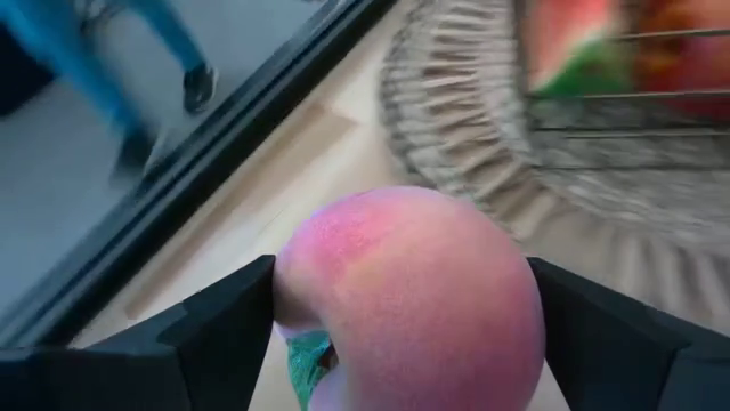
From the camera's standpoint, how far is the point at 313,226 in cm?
9.5

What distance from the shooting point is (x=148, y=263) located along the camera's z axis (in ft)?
0.732

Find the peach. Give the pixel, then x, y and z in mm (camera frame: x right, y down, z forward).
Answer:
[411,298], at (9, 18, 77)

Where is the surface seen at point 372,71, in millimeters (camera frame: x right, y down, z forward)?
(3, -99, 265)

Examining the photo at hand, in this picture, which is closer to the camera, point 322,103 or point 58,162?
point 322,103

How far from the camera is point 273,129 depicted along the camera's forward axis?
0.257m

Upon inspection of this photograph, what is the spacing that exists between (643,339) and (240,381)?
0.080m

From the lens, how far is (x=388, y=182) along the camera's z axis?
8.57 inches

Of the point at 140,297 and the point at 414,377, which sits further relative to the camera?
the point at 140,297

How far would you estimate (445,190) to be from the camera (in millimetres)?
198

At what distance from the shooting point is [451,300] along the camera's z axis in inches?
3.01

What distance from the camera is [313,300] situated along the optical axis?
0.086 metres

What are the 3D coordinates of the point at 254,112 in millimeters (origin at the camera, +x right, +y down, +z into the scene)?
(-77, -66, 250)

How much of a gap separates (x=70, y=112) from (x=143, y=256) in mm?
1990

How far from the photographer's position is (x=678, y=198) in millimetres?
175

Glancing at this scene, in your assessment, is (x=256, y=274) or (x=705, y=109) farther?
(x=705, y=109)

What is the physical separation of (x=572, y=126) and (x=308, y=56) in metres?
0.182

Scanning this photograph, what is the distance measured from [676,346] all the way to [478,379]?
34 millimetres
